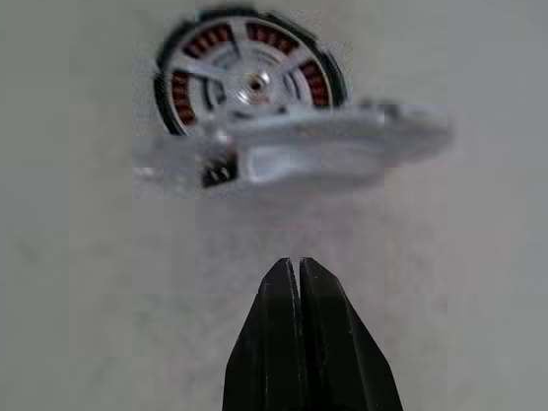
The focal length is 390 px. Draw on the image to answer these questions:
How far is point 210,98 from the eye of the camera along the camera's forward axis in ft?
0.605

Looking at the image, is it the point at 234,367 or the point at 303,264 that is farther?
the point at 303,264

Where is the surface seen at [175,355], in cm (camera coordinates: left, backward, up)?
(4.1, -15.8, -6.3)

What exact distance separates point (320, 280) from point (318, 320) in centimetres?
1.3

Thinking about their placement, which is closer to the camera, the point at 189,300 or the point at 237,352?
the point at 237,352

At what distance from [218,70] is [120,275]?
0.351 feet

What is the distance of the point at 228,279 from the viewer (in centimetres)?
17.2

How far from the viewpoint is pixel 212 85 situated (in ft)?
0.612

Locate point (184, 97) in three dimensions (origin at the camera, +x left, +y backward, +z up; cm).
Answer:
(4.2, -18.3, 5.2)

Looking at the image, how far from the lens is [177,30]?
19.2 cm

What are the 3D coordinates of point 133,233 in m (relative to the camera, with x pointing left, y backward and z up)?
(0.061, -0.166, -0.012)

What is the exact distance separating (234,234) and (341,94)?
8.9 centimetres

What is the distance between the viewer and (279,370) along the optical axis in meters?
0.065

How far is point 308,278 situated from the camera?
8.7 cm

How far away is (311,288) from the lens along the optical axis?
8.3cm

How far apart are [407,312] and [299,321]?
134mm

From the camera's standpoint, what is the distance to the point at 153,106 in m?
0.180

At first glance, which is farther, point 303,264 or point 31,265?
point 31,265

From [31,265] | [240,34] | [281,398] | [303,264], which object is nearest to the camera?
[281,398]

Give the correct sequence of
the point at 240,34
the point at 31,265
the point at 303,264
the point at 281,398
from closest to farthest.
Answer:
1. the point at 281,398
2. the point at 303,264
3. the point at 31,265
4. the point at 240,34

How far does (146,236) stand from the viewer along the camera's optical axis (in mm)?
167

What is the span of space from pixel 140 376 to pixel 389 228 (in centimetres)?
13.6

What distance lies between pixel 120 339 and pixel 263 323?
10.5cm
